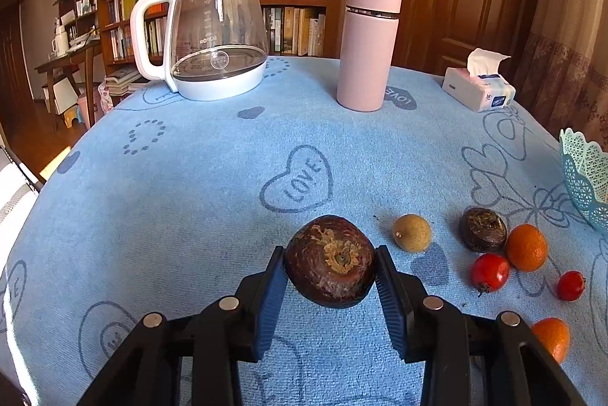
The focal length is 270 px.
> Would the red tomato near [489, 273] have a bigger row number than the white tissue pack in an image array where row 0 is the top?
yes
> If the dark round fruit near [329, 257] tows the white tissue pack behind it, which way is the pair heading in the image, right or left?
left
> If the picture were rotated 270 degrees clockwise, would the dark round fruit near [329, 257] appear above or below the white tissue pack?
below
> With col = 1 - int(2 * x / width), which index would the red tomato near [489, 273] get, column 0 or column 1?
column 0
> A list sorted from nearest to farthest from the camera puts the red tomato near [489, 273] before the white tissue pack. Is that order correct or wrong?
correct
